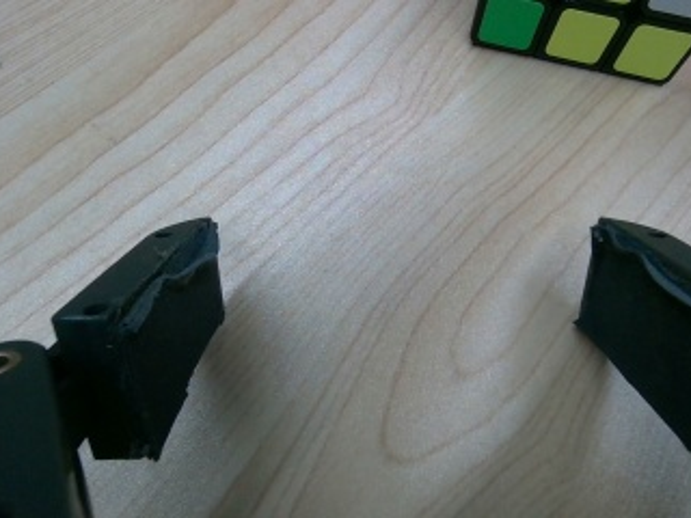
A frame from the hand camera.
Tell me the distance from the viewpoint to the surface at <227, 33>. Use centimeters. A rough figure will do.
Around 14 cm.
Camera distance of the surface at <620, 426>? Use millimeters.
Around 91 mm.
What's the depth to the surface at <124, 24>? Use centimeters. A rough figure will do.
Around 14 cm.
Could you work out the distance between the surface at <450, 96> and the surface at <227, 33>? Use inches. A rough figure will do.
Around 3 in.
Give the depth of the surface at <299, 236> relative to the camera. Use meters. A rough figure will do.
Around 0.11 m.
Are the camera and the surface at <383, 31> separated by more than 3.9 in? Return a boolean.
True
